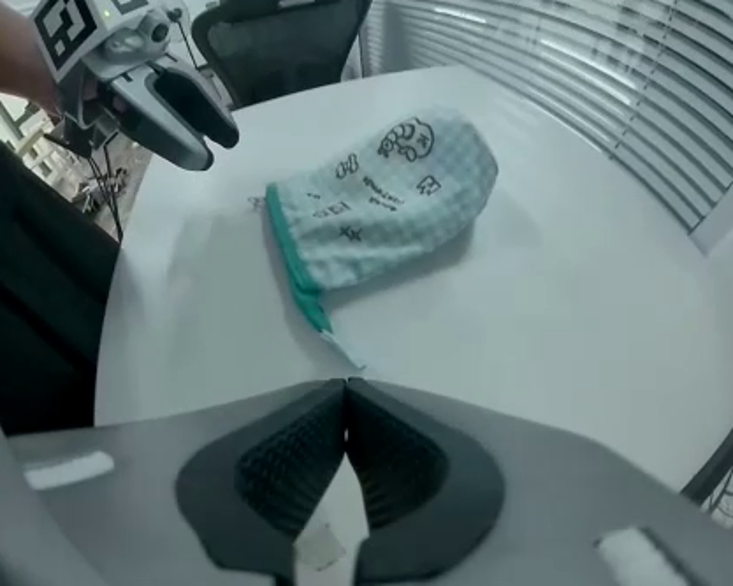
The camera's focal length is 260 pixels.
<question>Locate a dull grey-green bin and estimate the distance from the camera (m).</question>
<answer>I can't find the dull grey-green bin in this picture.</answer>
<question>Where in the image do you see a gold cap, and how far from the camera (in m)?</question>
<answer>I don't see the gold cap anywhere in the frame.</answer>
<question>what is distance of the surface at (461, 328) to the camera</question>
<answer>0.179 meters</answer>
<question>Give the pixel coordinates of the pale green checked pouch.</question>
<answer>(382, 212)</answer>
